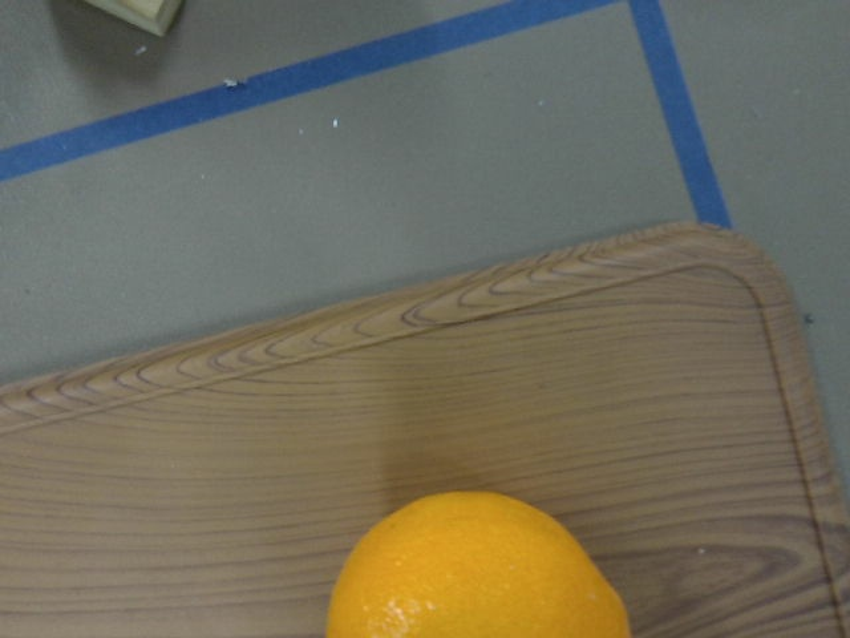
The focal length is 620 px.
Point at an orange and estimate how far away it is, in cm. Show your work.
Pixel: (465, 564)
Edges: (345, 564), (593, 564)
Size in the image = 593 - 345 = 248 px
Physical size ≈ 5.9 cm
Depth = focal length × physical size / size in the image = 620 × 5.9 / 248 = 14.8 cm
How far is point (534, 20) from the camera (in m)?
0.200
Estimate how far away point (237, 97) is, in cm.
19.9
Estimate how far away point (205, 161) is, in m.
0.199
